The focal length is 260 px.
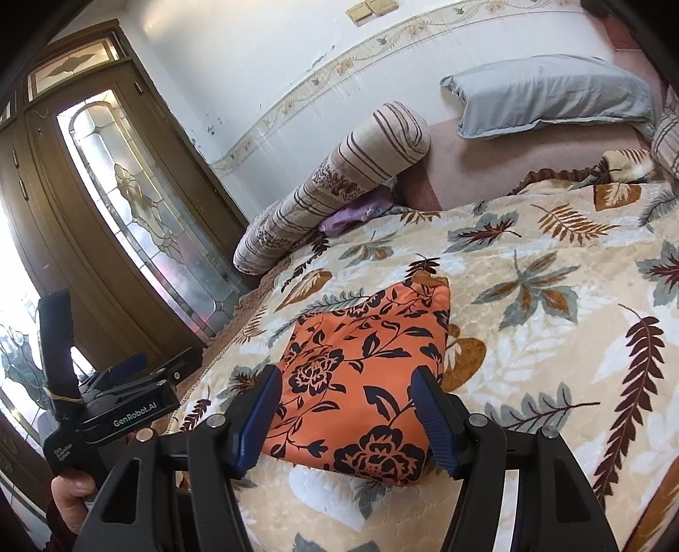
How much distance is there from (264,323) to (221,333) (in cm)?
19.7

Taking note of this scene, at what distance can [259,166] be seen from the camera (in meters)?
1.084

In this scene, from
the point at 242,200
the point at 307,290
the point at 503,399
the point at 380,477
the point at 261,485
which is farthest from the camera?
the point at 242,200

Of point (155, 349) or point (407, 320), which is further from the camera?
point (155, 349)

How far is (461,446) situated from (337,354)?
25.1cm

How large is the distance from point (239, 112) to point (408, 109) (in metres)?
0.857

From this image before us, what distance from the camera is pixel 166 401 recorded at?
0.130 metres

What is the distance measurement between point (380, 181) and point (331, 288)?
0.928 ft

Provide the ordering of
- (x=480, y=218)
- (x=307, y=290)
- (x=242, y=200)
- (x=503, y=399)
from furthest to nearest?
(x=242, y=200) → (x=307, y=290) → (x=480, y=218) → (x=503, y=399)

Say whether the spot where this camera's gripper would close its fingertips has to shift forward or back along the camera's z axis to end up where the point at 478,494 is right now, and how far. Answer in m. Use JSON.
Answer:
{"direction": "back", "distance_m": 0.087}

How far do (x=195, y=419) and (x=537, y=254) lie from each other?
0.693 metres

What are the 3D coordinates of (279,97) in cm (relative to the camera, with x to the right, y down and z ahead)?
(-26.6, -82.5, 80.2)

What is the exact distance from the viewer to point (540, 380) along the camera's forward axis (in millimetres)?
198

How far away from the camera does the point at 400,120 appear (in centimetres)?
43.6

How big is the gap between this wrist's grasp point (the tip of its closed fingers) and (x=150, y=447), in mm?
97

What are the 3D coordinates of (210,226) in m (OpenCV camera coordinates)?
(-0.634, -0.347, 1.089)

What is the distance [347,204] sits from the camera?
65.7 cm

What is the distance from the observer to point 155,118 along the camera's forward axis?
2.654 ft

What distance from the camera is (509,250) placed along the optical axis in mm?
357

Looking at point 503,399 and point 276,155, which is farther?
point 276,155

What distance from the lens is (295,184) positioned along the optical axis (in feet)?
3.602

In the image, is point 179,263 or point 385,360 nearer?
point 385,360

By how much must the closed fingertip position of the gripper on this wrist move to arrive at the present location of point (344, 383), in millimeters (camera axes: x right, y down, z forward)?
(-1, 52, 137)

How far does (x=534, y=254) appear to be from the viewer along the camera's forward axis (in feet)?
1.046

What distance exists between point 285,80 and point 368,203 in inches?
26.96

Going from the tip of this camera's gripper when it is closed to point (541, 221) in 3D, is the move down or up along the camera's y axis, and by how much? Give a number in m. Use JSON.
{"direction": "up", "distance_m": 0.179}

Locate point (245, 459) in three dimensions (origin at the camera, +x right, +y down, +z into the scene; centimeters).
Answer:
(-3.1, 4.9, 6.6)
